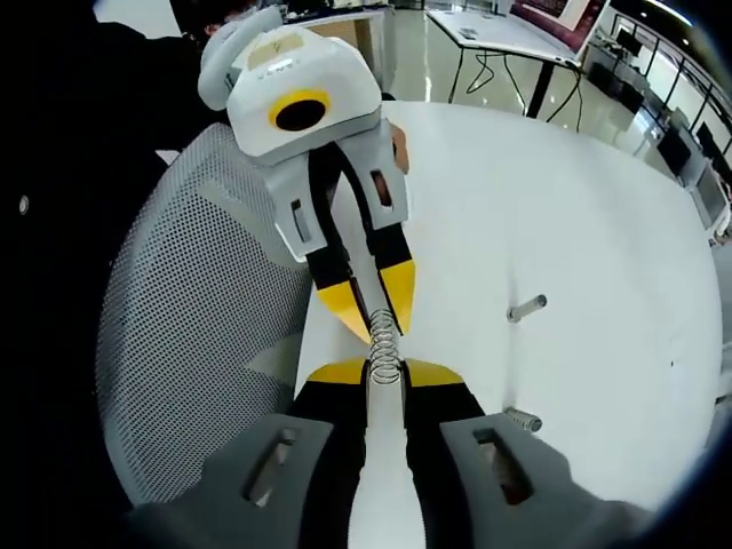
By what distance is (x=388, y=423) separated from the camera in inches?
7.38

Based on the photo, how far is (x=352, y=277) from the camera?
147 millimetres

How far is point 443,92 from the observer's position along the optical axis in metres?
1.499

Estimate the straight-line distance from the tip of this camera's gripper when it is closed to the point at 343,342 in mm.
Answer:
108

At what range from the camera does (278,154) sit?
0.115 meters

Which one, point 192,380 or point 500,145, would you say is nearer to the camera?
point 192,380

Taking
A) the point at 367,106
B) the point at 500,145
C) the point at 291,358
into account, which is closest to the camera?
the point at 367,106

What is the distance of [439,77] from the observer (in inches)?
61.03

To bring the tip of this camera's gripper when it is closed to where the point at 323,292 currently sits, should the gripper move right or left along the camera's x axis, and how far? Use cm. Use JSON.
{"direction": "left", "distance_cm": 3.5}

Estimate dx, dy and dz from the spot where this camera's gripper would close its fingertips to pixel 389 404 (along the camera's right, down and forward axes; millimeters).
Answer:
(9, 69, 71)

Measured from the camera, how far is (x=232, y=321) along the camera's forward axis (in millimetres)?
196

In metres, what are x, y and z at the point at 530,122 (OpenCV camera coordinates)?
(0.323, -0.292, 0.366)

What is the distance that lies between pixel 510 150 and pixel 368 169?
1.105 ft

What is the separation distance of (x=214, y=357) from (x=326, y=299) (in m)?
0.140

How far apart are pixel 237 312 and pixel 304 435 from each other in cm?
18.5

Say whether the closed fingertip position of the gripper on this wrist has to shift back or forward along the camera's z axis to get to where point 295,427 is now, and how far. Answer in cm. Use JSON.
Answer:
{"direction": "back", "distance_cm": 6.8}

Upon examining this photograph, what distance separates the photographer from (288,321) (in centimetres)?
25.5

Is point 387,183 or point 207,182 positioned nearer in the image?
point 387,183

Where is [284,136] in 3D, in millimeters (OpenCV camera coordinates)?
(-44, -60, 99)

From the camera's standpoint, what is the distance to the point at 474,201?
28.9 centimetres

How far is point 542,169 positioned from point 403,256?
0.346 m

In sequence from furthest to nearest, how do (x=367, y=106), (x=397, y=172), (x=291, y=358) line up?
(x=291, y=358) → (x=397, y=172) → (x=367, y=106)

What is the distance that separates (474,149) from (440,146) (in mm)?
55

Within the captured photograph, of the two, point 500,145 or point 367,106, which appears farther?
point 500,145

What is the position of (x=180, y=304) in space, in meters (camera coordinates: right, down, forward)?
(-0.164, 0.035, 0.153)

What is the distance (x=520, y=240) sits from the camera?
0.260 meters

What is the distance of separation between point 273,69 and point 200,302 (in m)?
0.189
